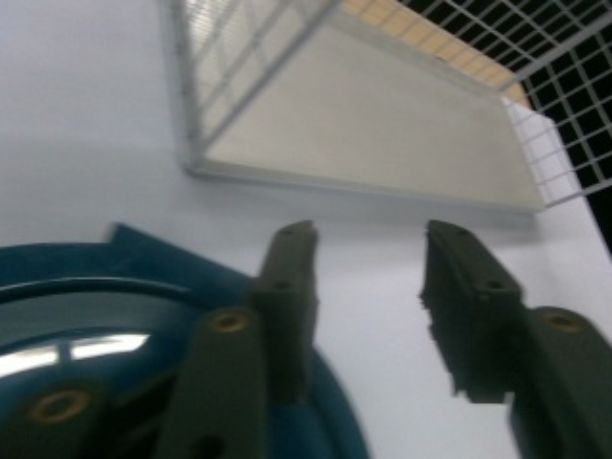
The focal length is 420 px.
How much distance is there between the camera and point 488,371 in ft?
0.25

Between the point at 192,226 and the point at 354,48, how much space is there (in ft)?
0.65

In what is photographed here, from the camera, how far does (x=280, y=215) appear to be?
0.23m

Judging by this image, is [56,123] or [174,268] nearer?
[174,268]

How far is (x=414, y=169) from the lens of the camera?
0.30 m

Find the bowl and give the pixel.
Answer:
(12, 316)

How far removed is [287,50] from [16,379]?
0.12 m

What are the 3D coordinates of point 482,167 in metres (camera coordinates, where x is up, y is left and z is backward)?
(0.058, -0.165, -0.377)

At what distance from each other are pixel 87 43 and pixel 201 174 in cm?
7.7

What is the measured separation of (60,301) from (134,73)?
15.7 cm

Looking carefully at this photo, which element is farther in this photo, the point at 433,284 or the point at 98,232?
the point at 98,232

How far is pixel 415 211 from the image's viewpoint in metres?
0.31

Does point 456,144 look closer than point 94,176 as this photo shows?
No

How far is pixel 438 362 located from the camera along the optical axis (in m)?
0.26

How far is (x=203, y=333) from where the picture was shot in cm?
6.7

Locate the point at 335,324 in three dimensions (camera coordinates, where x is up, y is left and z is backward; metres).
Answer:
(-0.051, -0.016, -0.225)

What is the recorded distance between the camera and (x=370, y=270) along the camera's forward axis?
255mm

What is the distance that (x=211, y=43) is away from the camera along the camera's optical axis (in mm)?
216
